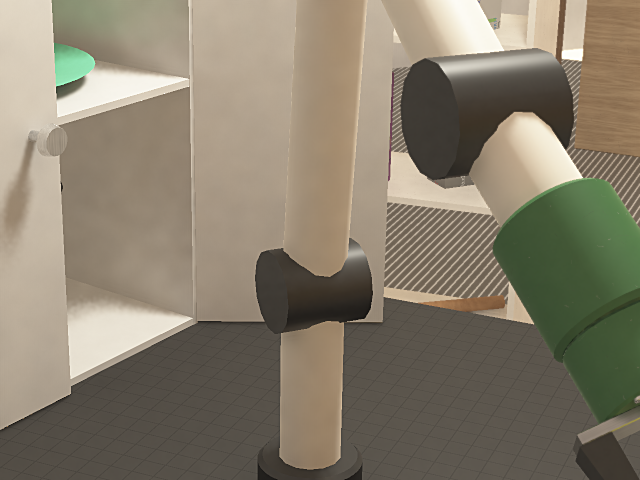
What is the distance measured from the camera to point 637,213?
3.928 metres

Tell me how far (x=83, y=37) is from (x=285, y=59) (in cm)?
21.7

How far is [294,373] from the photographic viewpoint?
1046 millimetres

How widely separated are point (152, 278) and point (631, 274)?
83.7 centimetres

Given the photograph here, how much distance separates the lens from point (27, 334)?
1.189m

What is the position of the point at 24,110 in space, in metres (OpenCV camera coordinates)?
(-0.241, -0.106, 1.128)

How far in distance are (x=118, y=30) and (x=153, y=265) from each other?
241 millimetres

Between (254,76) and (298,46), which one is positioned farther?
(254,76)

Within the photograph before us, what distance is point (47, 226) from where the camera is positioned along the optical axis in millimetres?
1180

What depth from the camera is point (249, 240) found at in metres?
1.378

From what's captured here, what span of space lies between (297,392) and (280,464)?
0.218 feet

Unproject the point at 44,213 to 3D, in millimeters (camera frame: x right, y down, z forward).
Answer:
(-234, -22, 1174)

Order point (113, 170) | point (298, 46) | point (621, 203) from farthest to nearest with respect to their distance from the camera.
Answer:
point (113, 170), point (298, 46), point (621, 203)

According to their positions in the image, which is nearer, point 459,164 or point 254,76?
point 459,164

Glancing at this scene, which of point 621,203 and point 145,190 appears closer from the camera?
point 621,203

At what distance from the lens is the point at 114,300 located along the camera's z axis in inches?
56.79

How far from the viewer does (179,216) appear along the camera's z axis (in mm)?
1375

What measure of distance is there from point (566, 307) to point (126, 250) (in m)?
0.842

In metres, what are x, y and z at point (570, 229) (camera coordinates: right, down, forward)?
(0.120, -0.005, 0.661)

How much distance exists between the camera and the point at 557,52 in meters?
4.206

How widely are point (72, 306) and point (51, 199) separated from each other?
0.271 m

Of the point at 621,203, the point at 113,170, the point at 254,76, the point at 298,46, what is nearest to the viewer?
the point at 621,203

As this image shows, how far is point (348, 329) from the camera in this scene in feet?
4.602
